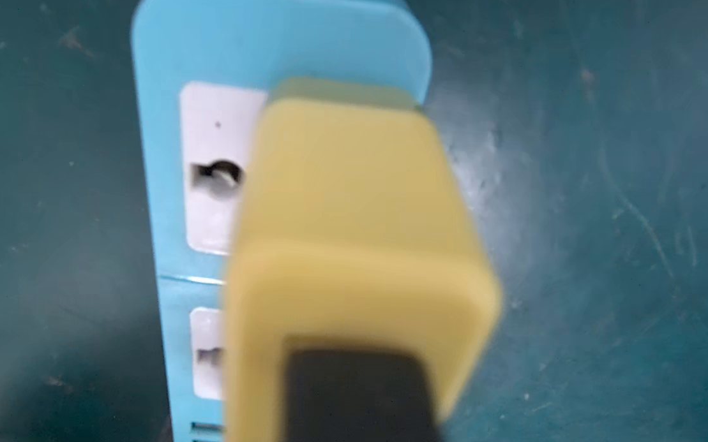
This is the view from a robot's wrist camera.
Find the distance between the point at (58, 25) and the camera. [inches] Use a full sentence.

Along the camera's viewing axis, the point at (58, 25) is 3.8 inches out.

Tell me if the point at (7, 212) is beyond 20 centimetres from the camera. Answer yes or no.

no

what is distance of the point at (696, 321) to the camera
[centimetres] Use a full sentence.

Seen from the camera, the point at (696, 321) lies at a depth of 15.4 centimetres.

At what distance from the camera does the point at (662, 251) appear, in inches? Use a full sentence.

The distance from the camera to the point at (662, 251) is 5.5 inches.

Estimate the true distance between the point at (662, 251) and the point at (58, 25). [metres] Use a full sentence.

A straight line from the point at (662, 251) to the point at (58, 25) would be 0.170 metres long.

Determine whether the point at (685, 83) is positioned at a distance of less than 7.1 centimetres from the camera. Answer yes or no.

no

